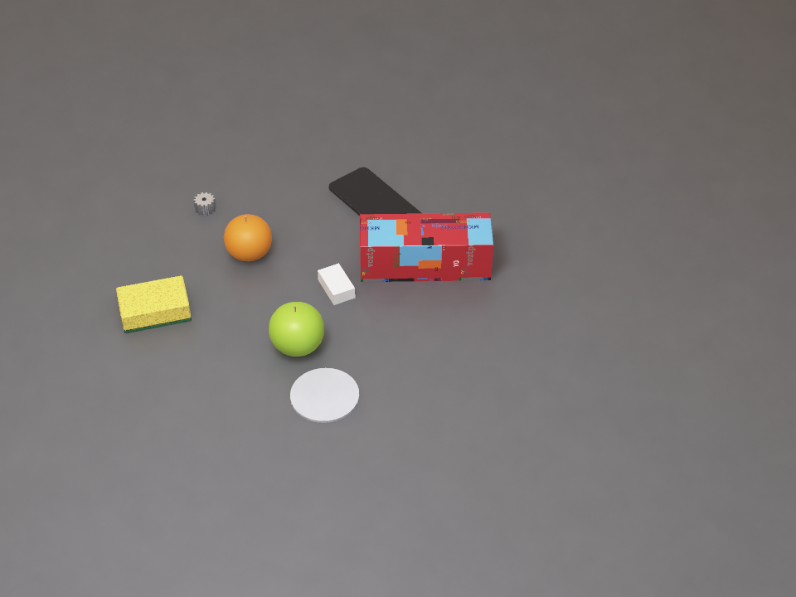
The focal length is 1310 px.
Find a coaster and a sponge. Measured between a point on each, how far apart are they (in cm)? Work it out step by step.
Coaster: pixel (324, 395), depth ≈ 180.5 cm
Sponge: pixel (153, 304), depth ≈ 188.0 cm
Difference in the image plane ≈ 27.9 cm
Depth difference = 188.0 − 180.5 = 7.5 cm
Distance = √(difference in the image plane² + depth difference²) = √(27.9² + 7.5²) = 28.9 cm
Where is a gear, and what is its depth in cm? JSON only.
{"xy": [205, 204], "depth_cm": 205.3}
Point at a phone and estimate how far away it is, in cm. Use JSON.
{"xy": [370, 194], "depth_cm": 209.0}
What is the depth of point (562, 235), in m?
2.04
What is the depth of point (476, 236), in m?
1.93
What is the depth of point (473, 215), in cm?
195.8
